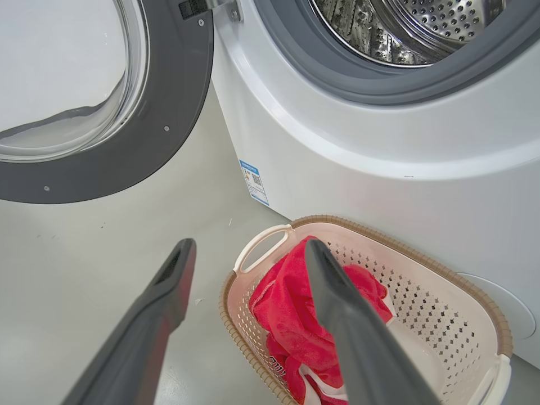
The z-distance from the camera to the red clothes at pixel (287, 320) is 30 centimeters.
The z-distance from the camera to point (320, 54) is 37 centimeters.
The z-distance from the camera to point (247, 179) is 67 centimeters.
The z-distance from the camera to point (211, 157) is 96 centimeters.
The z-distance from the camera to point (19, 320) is 60 centimeters.
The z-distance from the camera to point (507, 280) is 32 centimeters.
